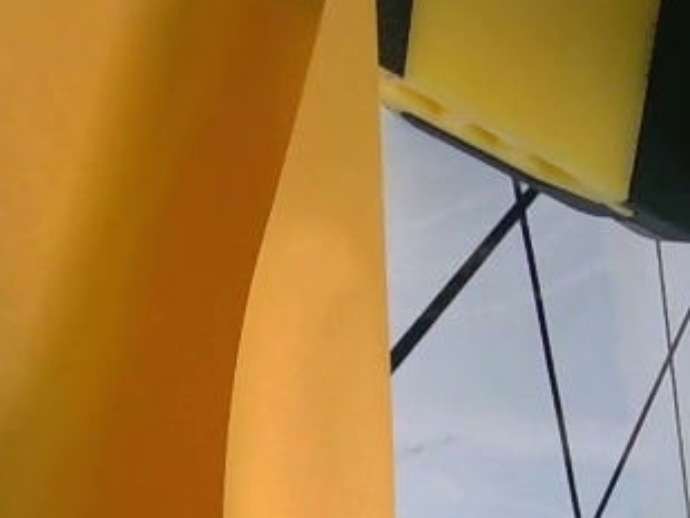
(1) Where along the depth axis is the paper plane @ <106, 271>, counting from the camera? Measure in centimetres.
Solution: About 9.6cm
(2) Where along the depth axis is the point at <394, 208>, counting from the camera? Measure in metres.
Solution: About 0.158m
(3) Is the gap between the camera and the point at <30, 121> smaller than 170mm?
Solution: Yes
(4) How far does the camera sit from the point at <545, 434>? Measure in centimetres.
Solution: About 21.9cm
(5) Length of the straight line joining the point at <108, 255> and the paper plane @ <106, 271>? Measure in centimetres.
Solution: About 0.2cm
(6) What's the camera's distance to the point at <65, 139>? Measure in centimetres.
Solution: About 9.2cm
